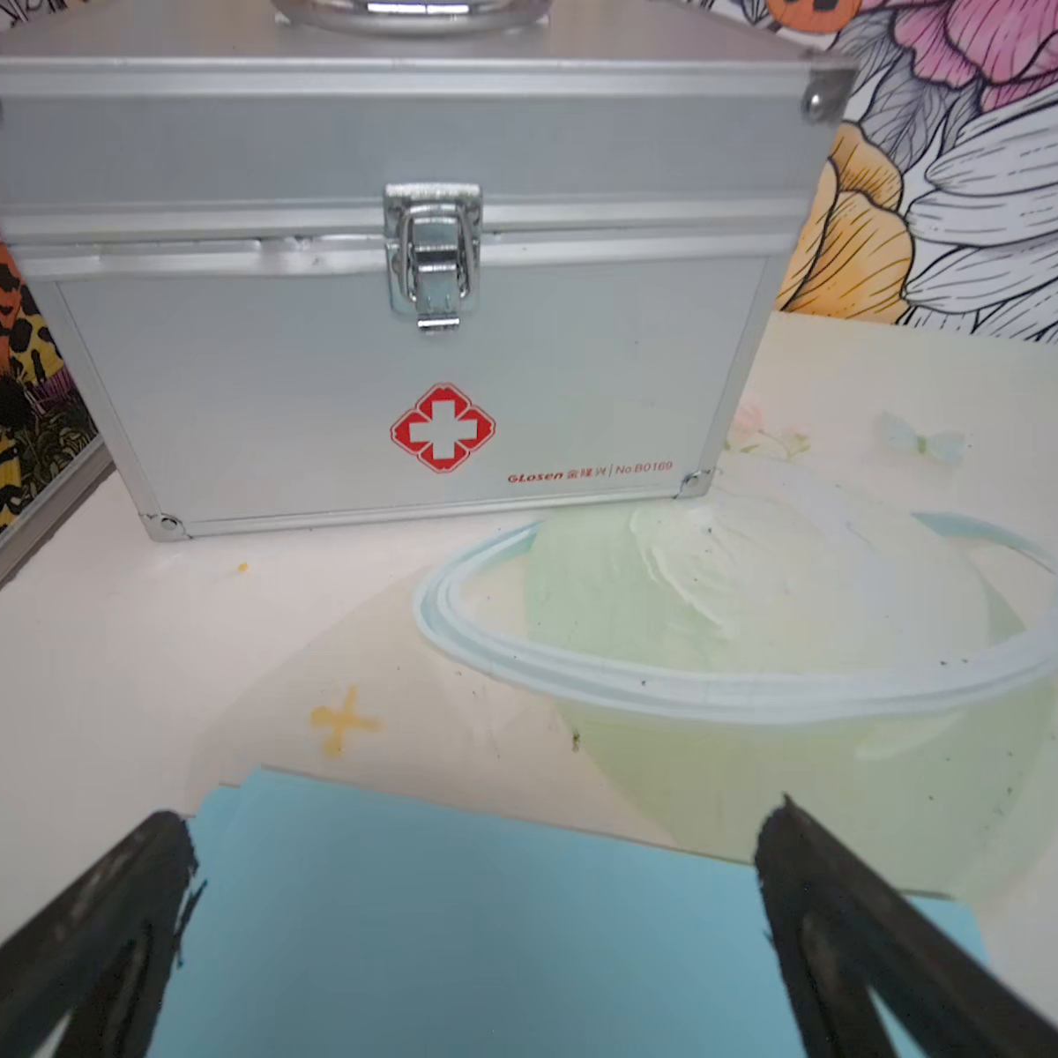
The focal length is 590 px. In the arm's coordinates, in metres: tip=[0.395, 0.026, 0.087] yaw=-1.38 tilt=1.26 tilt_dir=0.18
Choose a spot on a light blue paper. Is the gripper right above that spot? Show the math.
Light blue paper: at (461, 917)
Going straight down, the gripper lands at: (478, 961)
Error right in the picture ≈ -0.004 m
Error up in the picture ≈ 0.009 m
Picture right, in the arm's axes = (cos(yaw), sin(yaw)) = (cos(-1.38), sin(-1.38)) = (0.190, -0.982)
Picture up, in the arm's axes = (-sin(yaw), cos(yaw)) = (0.982, 0.190)
Move = error right · picture right + error up · picture up = -0.004 · (0.190, -0.982) + 0.009 · (0.982, 0.190) = (0.008, 0.006) m
Goal = tip + move = (0.395, 0.026) + (0.008, 0.006) = (0.403, 0.032) m
Length of the move = √(0.008² + 0.006²) = 0.010 m
Lined up (within 0.02 m)? 0.010 < 0.02, so yes
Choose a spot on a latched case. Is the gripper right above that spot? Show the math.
Latched case: at (388, 384)
Going straight down, the gripper lands at: (478, 961)
Error right in the picture ≈ -0.032 m
Error up in the picture ≈ 0.144 m
Picture right, in the arm's axes = (cos(yaw), sin(yaw)) = (cos(-1.38), sin(-1.38)) = (0.190, -0.982)
Picture up, in the arm's axes = (-sin(yaw), cos(yaw)) = (0.982, 0.190)
Move = error right · picture right + error up · picture up = -0.032 · (0.190, -0.982) + 0.144 · (0.982, 0.190) = (0.135, 0.059) m
Goal = tip + move = (0.395, 0.026) + (0.135, 0.059) = (0.530, 0.085) m
Length of the move = √(0.135² + 0.059²) = 0.147 m
Lined up (within 0.02 m)? 0.147 ≥ 0.02, so no
